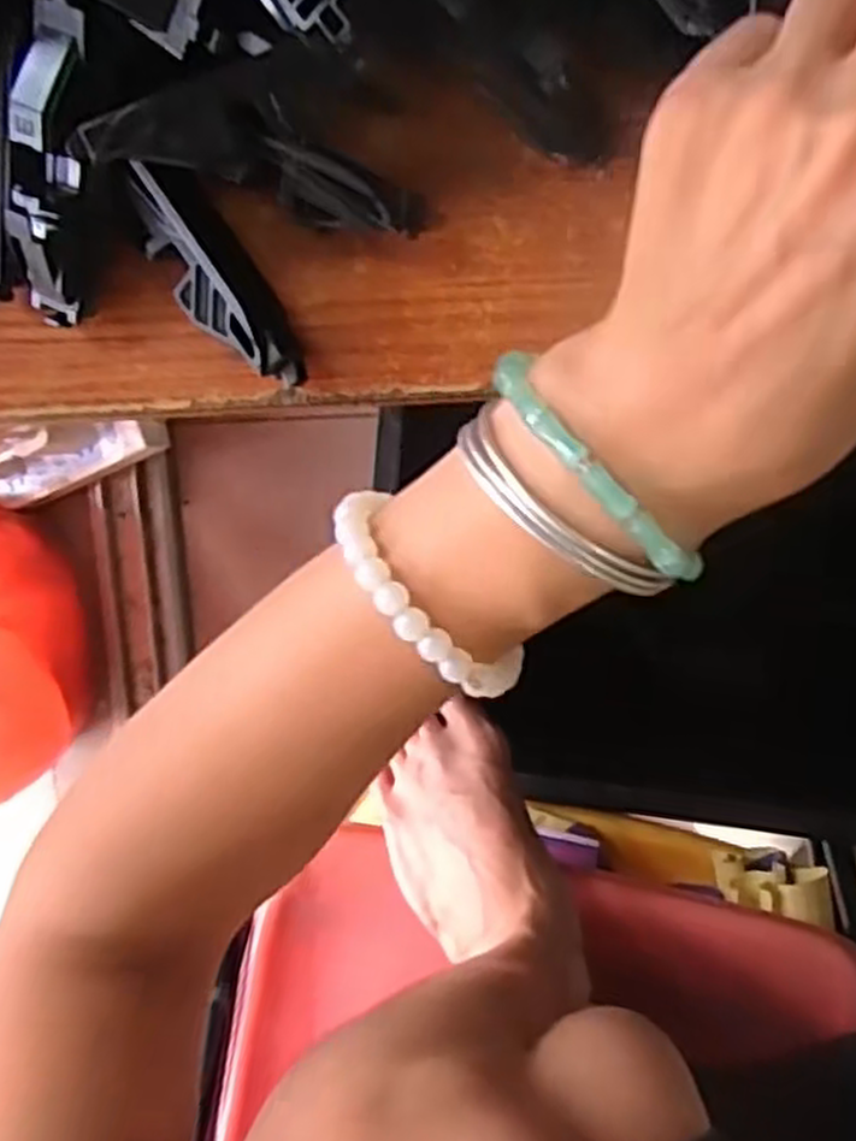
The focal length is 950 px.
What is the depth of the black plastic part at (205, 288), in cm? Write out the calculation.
Opposite edges: (134, 162), (287, 387)
Real size ≈ 7.3 cm
Apparent size = √((287 − 134)² + (387 − 162)²) = 272 px
Distance from the camera = focal length × real size ÷ apparent size = 950 × 7.3 ÷ 272 = 25.5 cm
